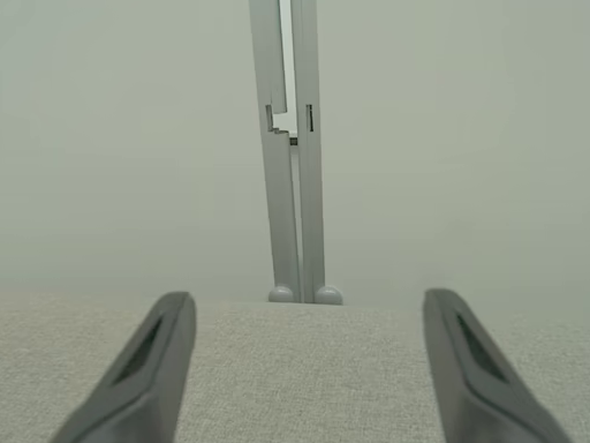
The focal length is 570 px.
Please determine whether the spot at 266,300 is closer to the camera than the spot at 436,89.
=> No
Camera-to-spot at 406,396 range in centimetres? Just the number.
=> 36.0
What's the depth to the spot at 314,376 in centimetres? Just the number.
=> 38.6
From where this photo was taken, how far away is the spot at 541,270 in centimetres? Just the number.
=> 76.4
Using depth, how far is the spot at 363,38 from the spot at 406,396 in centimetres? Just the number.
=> 49.2
